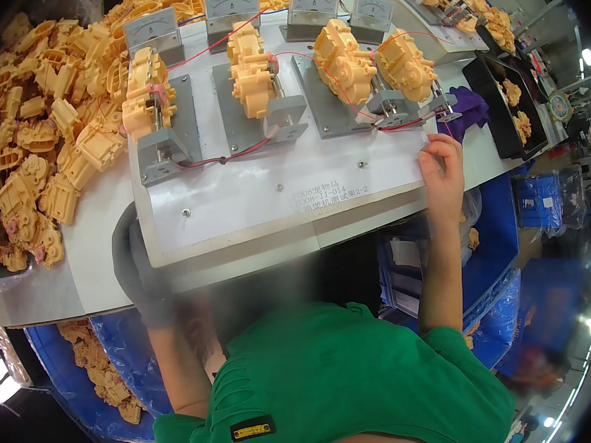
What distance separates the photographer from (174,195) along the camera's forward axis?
8.09 inches

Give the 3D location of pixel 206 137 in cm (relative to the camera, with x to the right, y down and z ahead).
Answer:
(-9.3, -8.8, 21.4)

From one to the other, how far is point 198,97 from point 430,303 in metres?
0.444

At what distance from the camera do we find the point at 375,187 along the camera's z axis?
251 mm

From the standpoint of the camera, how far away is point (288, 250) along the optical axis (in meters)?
0.308

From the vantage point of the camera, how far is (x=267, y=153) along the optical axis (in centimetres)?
22.7

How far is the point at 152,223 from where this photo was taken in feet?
0.655

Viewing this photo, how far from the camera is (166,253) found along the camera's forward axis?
20.2 cm

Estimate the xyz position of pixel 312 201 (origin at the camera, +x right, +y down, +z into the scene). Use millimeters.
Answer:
(18, -21, 236)

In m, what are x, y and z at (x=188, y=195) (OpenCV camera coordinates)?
(-0.107, -0.026, 0.209)

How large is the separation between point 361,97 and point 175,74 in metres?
0.217

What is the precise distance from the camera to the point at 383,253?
0.651m

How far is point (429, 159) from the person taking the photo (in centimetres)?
24.2

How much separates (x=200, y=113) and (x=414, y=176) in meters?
0.269

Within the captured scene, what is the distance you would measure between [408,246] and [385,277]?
18.0 centimetres

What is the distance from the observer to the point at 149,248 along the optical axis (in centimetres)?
19.8
